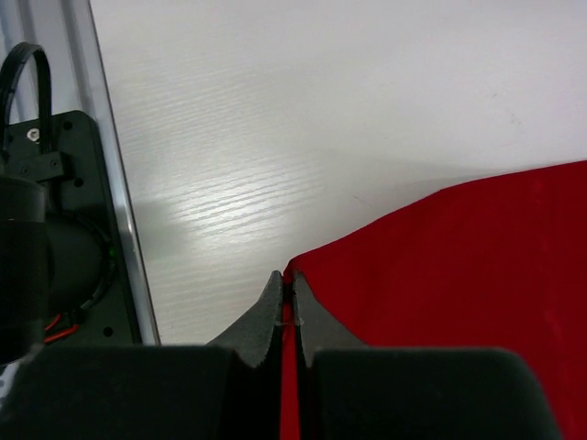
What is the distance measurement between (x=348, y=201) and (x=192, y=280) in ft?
0.391

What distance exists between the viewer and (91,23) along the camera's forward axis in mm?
249

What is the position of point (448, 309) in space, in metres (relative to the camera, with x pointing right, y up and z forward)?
(0.106, -0.060, 0.243)

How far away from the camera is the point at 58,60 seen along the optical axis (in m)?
0.246

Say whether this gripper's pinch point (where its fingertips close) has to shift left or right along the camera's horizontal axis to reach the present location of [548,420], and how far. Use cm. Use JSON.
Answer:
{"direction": "right", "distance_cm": 2.4}

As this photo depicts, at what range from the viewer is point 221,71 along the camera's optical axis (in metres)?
0.249

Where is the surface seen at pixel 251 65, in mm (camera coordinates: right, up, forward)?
(-28, 109, 250)

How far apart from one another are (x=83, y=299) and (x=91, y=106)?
13.0cm

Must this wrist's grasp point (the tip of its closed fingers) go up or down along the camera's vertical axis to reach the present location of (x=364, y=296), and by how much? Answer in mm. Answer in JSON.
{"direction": "down", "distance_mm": 30}

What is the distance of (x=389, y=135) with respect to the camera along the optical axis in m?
0.249

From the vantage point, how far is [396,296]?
24.0 cm

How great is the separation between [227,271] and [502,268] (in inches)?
7.40

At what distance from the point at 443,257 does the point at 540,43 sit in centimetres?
17.1

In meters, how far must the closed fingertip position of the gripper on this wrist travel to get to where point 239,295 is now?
0.102

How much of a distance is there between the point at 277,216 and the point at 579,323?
8.66 inches

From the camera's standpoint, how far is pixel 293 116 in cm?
24.9

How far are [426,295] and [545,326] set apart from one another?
0.283 feet

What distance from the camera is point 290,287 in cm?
11.9

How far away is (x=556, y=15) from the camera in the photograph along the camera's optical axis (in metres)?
0.258

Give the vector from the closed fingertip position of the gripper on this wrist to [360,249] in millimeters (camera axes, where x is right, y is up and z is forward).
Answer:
(49, 1, 94)

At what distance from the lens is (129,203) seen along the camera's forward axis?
244mm

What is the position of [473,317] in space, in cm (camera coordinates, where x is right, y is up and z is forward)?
(12.5, -6.6, 24.4)
